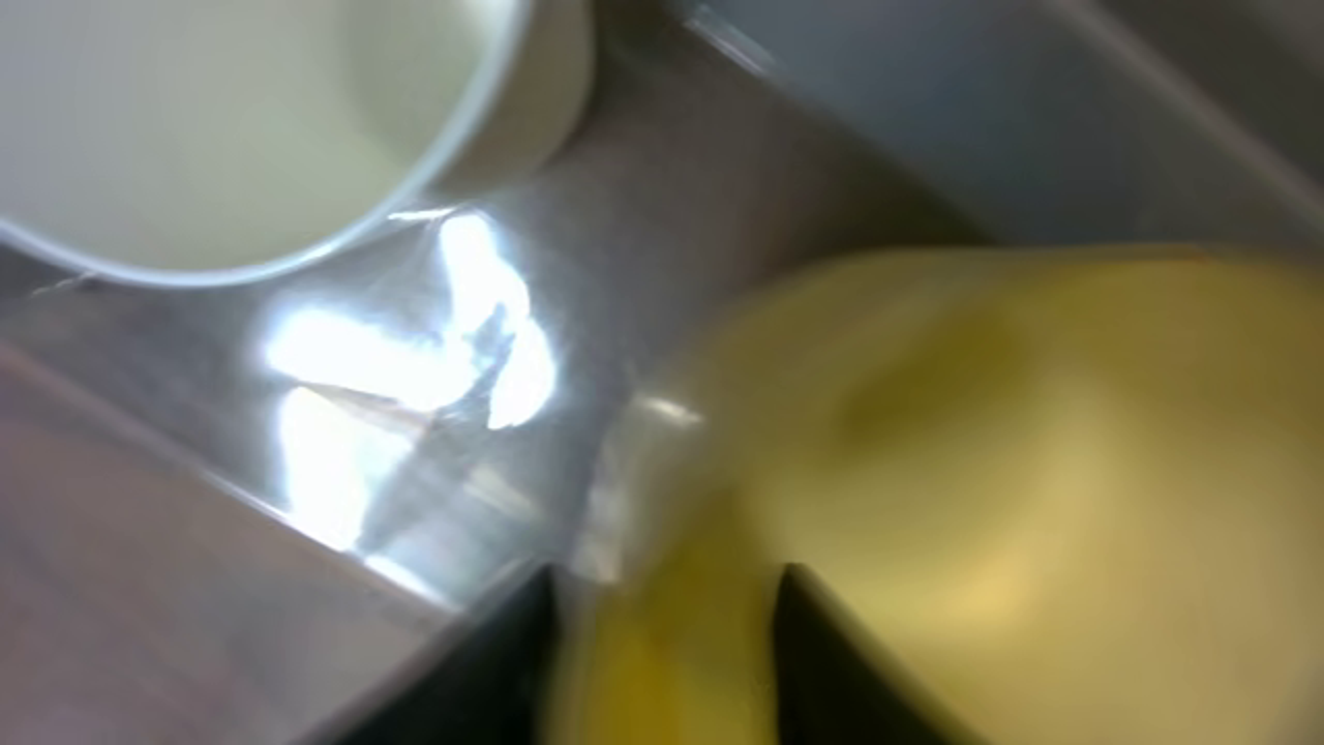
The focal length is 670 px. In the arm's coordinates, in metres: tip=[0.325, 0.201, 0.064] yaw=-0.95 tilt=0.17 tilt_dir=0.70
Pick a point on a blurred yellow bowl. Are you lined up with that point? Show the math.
Blurred yellow bowl: at (991, 456)
Going straight down, the gripper lands at: (660, 435)
Offset right in the picture ~ 0.076 m
Offset up in the picture ~ 0.001 m
Picture right, in the arm's axes = (cos(yaw), sin(yaw)) = (cos(-0.95), sin(-0.95)) = (0.582, -0.813)
Picture up, in the arm's axes = (-sin(yaw), cos(yaw)) = (0.813, 0.582)
Move = offset right * picture right + offset up * picture up = 0.076 * (0.582, -0.813) + 0.001 * (0.813, 0.582) = (0.045, -0.061) m
Goal = tip + move = (0.325, 0.201) + (0.045, -0.061) = (0.370, 0.140) m
Distance to move = sqrt(0.045**2 + (-0.061)**2) = 0.076 m
Lined up (within 0.02 m)? 0.076 >= 0.02, so no
